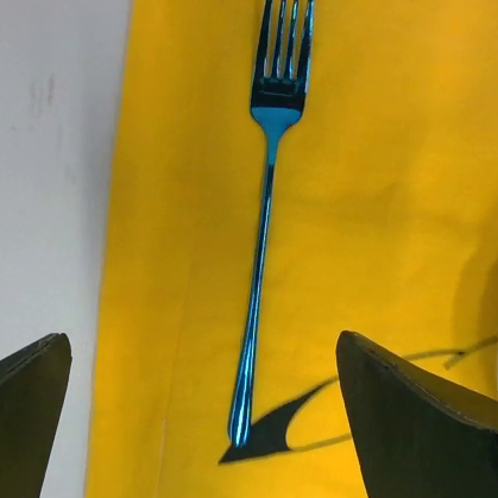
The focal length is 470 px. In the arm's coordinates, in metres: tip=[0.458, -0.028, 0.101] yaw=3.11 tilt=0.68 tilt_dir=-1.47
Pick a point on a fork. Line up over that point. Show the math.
Fork: pixel (278, 92)
Going straight down, the gripper lands at: (220, 293)
Gap right in the picture ~ 0.025 m
Gap up in the picture ~ 0.091 m
Picture right, in the arm's axes = (cos(yaw), sin(yaw)) = (cos(3.11), sin(3.11)) = (-1.000, 0.032)
Picture up, in the arm's axes = (-sin(yaw), cos(yaw)) = (-0.032, -1.000)
Move = gap right * picture right + gap up * picture up = 0.025 * (-1.000, 0.032) + 0.091 * (-0.032, -1.000) = (-0.028, -0.090) m
Goal = tip + move = (0.458, -0.028) + (-0.028, -0.090) = (0.430, -0.118) m
Length of the move = sqrt((-0.028)**2 + (-0.090)**2) = 0.094 m
Lined up already (within 0.02 m)? 0.094 >= 0.02, so no
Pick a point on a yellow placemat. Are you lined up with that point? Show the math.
Yellow placemat: pixel (423, 181)
Going straight down, the gripper lands at: (220, 293)
Gap right in the picture ~ 0.088 m
Gap up in the picture ~ 0.053 m
Picture right, in the arm's axes = (cos(yaw), sin(yaw)) = (cos(3.11), sin(3.11)) = (-1.000, 0.032)
Picture up, in the arm's axes = (-sin(yaw), cos(yaw)) = (-0.032, -1.000)
Move = gap right * picture right + gap up * picture up = 0.088 * (-1.000, 0.032) + 0.053 * (-0.032, -1.000) = (-0.090, -0.050) m
Goal = tip + move = (0.458, -0.028) + (-0.090, -0.050) = (0.368, -0.078) m
Length of the move = sqrt((-0.090)**2 + (-0.050)**2) = 0.103 m
Lined up (within 0.02 m)? 0.103 >= 0.02, so no
